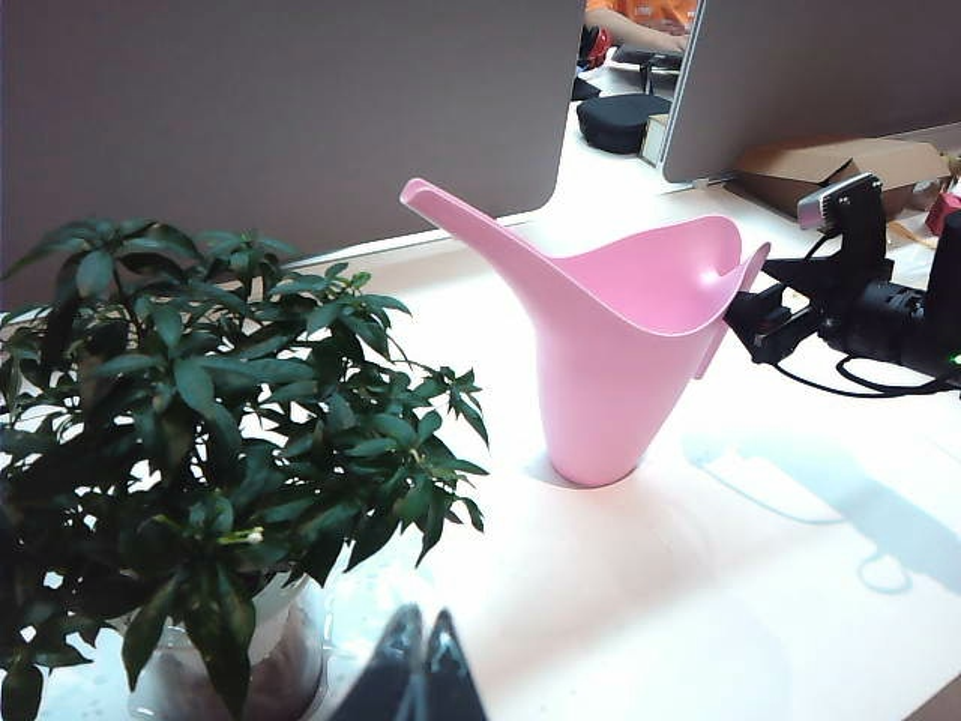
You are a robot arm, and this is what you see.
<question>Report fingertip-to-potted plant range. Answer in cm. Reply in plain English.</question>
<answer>13.7 centimeters from the fingertips.</answer>
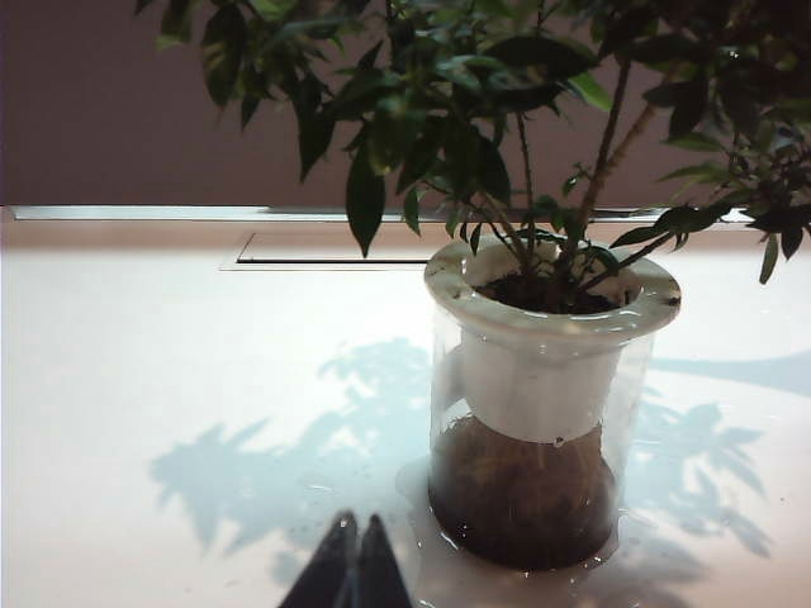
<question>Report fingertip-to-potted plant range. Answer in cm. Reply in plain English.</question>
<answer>18.0 centimeters from the fingertips.</answer>
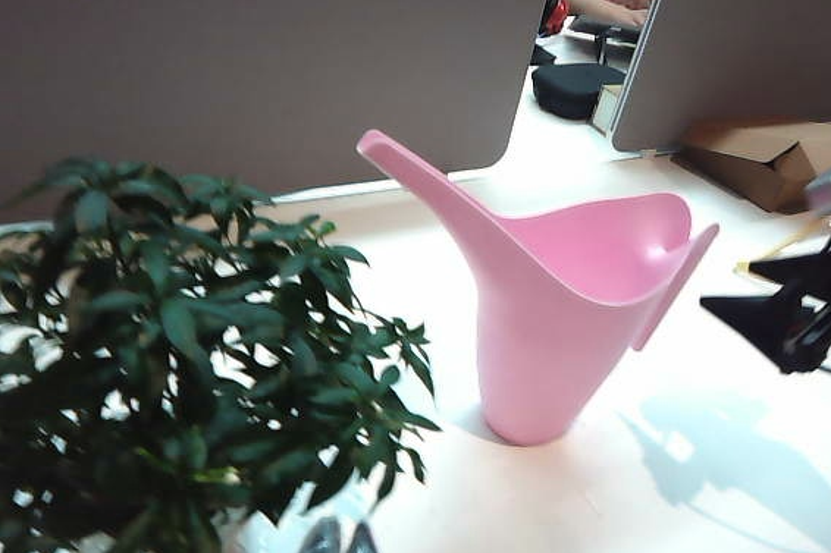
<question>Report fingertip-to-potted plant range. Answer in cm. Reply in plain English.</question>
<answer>14.1 centimeters from the fingertips.</answer>
